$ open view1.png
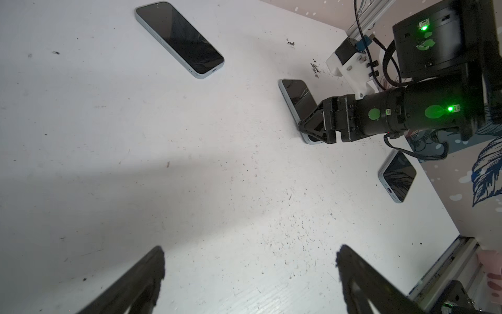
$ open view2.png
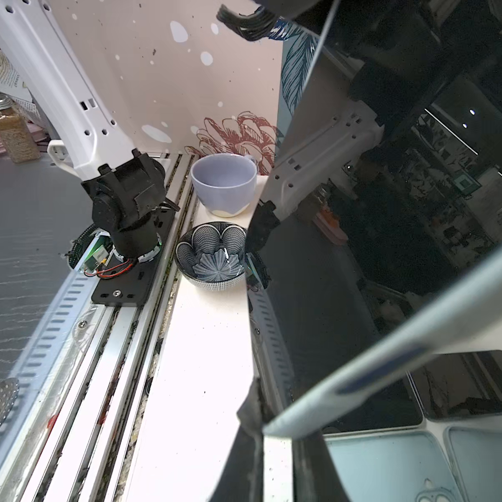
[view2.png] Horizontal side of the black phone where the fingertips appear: left
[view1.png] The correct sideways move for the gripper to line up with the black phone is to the left.
